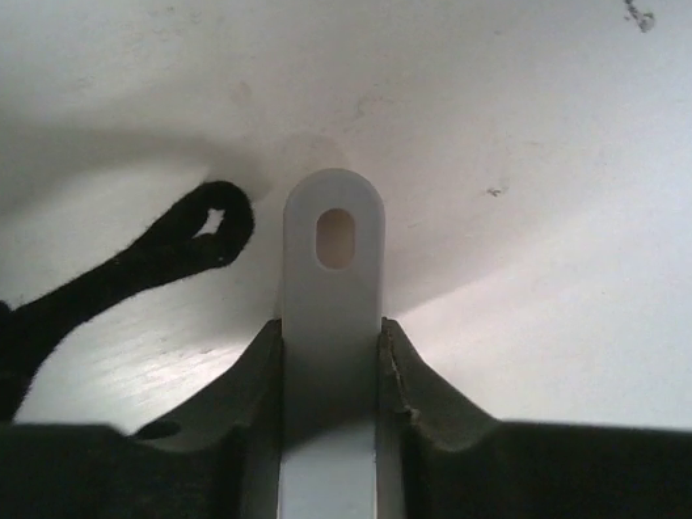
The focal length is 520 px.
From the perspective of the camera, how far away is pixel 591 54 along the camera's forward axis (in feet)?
0.45

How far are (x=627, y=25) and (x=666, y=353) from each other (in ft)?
0.36

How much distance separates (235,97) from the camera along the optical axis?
12.5cm

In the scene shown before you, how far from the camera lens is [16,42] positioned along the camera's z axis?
112mm

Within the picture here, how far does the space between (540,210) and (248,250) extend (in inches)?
3.35

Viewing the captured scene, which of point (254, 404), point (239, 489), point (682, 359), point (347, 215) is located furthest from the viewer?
point (682, 359)

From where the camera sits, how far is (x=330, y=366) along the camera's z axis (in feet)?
0.41

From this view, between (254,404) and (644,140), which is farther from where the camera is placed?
(644,140)

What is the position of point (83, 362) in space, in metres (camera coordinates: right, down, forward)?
(-0.074, 0.029, 0.141)

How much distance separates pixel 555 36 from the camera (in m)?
0.14

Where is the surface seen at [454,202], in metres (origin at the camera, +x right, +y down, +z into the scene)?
(0.030, -0.016, 0.146)

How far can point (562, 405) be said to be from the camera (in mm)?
181

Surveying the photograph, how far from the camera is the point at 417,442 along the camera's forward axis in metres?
0.07

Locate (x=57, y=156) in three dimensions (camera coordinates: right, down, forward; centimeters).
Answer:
(-6.9, -2.5, 12.2)

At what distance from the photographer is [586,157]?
0.15 meters

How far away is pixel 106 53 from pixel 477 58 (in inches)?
3.53

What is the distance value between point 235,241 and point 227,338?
30 mm

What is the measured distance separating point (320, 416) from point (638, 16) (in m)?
0.13

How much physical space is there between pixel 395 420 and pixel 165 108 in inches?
3.54

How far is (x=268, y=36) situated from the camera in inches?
4.79

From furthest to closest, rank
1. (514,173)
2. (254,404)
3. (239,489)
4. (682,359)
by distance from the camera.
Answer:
1. (682,359)
2. (514,173)
3. (254,404)
4. (239,489)

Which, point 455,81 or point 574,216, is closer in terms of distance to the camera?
point 455,81
